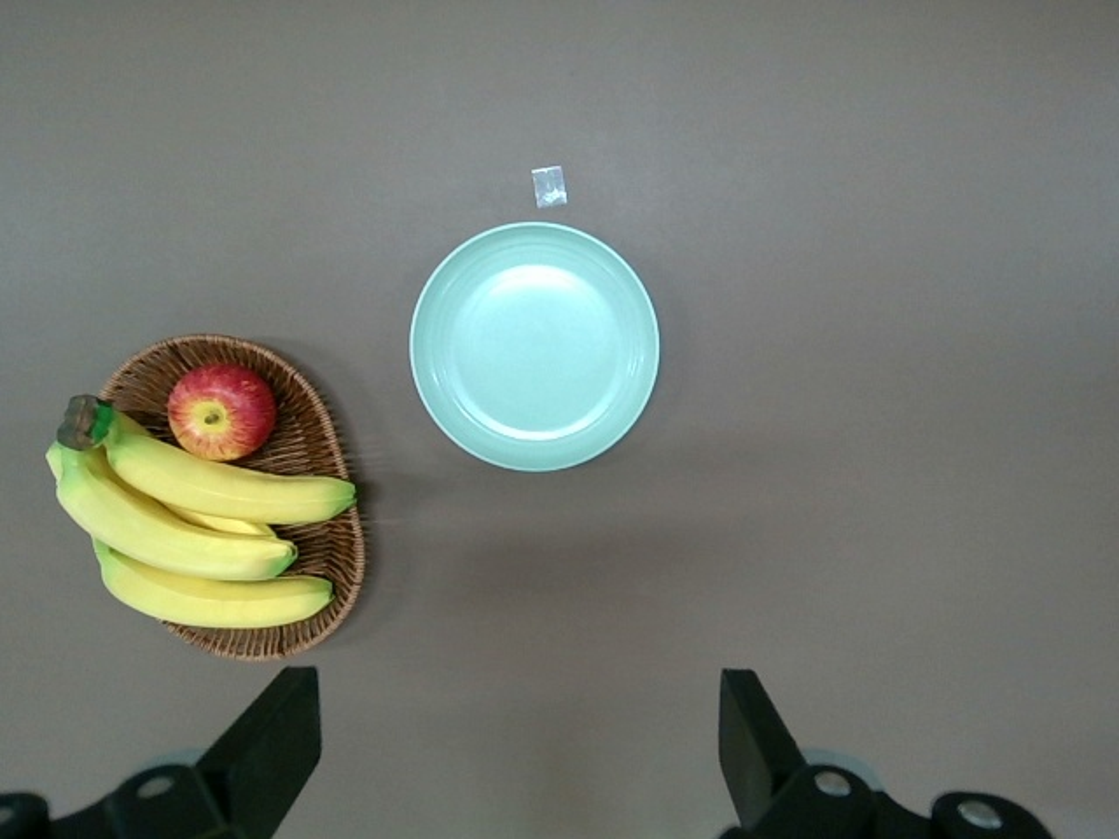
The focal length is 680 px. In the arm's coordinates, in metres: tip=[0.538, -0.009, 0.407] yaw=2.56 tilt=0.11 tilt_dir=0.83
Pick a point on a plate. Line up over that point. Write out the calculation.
Plate: at (534, 322)
Spot straight below the gripper: (561, 404)
Offset right in the picture ≈ -0.021 m
Offset up in the picture ≈ 0.068 m
Picture right, in the arm's axes = (cos(yaw), sin(yaw)) = (cos(2.56), sin(2.56)) = (-0.836, 0.549)
Picture up, in the arm's axes = (-sin(yaw), cos(yaw)) = (-0.549, -0.836)
Move = offset right × picture right + offset up × picture up = -0.021 × (-0.836, 0.549) + 0.068 × (-0.549, -0.836) = (-0.020, -0.068) m
New position = tip + move = (0.538, -0.009) + (-0.020, -0.068) = (0.518, -0.077) m
Distance to move = √((-0.020)² + (-0.068)²) = 0.071 m
Already lined up (within 0.02 m)? 0.071 ≥ 0.02, so no
